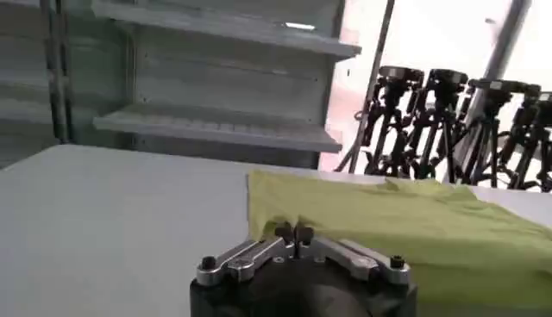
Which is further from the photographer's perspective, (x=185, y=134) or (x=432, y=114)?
(x=432, y=114)

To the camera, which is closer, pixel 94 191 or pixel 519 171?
pixel 94 191

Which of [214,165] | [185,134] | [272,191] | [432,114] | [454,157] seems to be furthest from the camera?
[454,157]

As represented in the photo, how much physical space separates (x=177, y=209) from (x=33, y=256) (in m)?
0.153

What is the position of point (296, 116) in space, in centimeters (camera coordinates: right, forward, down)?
(9.7, 142.6, -22.7)

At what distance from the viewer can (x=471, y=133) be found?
1.473 meters

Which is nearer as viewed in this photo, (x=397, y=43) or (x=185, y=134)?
(x=185, y=134)

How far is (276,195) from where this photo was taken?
1.540 ft

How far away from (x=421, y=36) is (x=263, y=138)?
122.2 cm

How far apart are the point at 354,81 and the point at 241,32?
72.6cm

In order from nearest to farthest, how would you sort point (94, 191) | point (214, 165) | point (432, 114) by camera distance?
1. point (94, 191)
2. point (214, 165)
3. point (432, 114)

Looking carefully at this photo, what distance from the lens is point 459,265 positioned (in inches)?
13.70

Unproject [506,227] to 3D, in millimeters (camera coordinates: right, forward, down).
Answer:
(388, 476, 111)

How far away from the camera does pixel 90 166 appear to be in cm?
47.1

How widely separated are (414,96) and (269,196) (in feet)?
2.924

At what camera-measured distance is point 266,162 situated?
57.15 inches

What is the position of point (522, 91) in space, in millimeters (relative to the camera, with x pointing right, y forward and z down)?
(1070, 1232, -307)

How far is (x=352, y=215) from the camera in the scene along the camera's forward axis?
43.9cm

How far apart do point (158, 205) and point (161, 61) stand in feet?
3.543

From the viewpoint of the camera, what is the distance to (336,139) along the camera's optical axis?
3.858 ft

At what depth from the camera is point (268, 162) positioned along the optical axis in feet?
4.769

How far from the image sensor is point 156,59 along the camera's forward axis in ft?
4.150

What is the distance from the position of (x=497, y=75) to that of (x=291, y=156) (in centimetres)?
139.4
